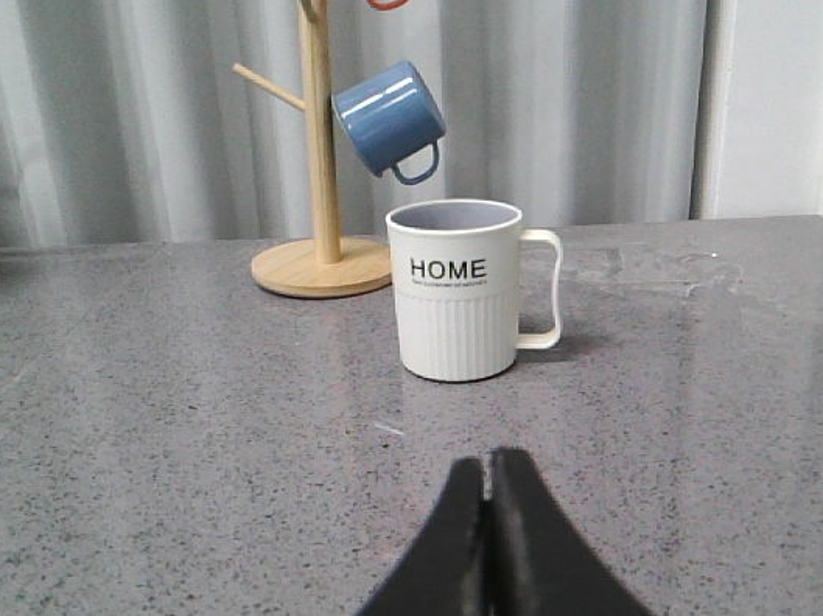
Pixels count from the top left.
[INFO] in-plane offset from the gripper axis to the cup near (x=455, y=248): Left: 0.7 inches; down: 1.7 inches.
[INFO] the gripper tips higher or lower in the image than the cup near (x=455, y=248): Lower.
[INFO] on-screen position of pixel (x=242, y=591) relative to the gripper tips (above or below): Below.
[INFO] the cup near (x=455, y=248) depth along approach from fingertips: 11.6 inches.
